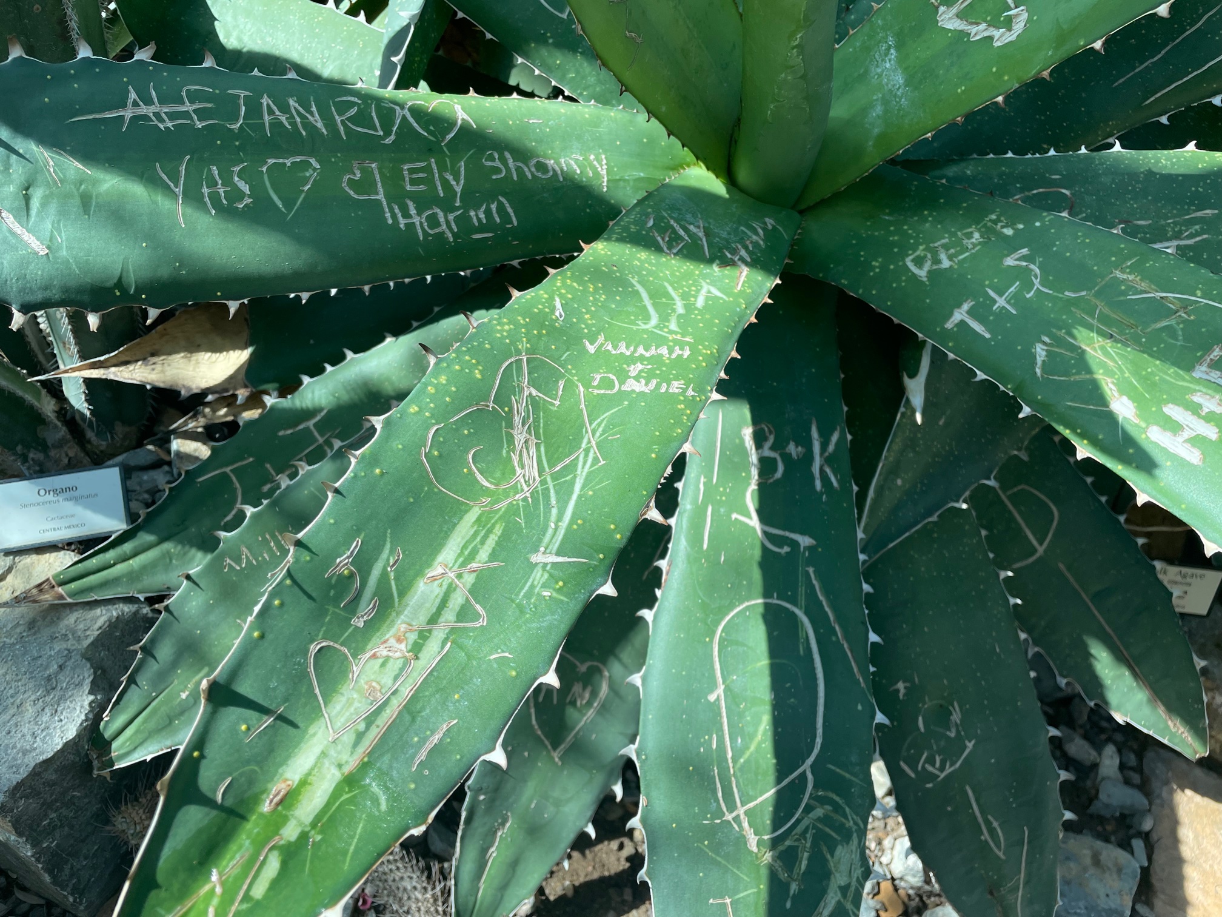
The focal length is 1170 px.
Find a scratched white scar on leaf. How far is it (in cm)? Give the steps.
Pixel: (726, 743)
Edges: (755, 599), (757, 849)
Apparent size = sqrt((757 - 755)^2 + (849 - 599)^2) = 250 px
True size: about 17.4 cm
Depth = focal length * true size / apparent size = 1170 * 17.4 / 250 = 81.4 cm
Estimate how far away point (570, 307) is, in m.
0.77
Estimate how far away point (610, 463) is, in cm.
72.3
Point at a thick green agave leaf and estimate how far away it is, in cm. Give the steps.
Pixel: (250, 470)
Edges: (19, 598), (459, 316)
Apparent size = sqrt((459 - 19)^2 + (598 - 316)^2) = 523 px
True size: about 43.9 cm
Depth = focal length * true size / apparent size = 1170 * 43.9 / 523 = 98.2 cm
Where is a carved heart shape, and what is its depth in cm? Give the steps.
Pixel: (582, 701)
Edges: (548, 752), (596, 663)
Apparent size = sqrt((596 - 548)^2 + (752 - 663)^2) = 101 px
True size: about 8.3 cm
Depth = focal length * true size / apparent size = 1170 * 8.3 / 101 = 96.1 cm
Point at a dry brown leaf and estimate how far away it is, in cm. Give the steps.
Pixel: (181, 353)
Edges: (44, 378), (250, 341)
Apparent size = sqrt((250 - 44)^2 + (378 - 341)^2) = 209 px
True size: about 18.0 cm
Depth = focal length * true size / apparent size = 1170 * 18.0 / 209 = 100.8 cm
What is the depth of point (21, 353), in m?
1.14
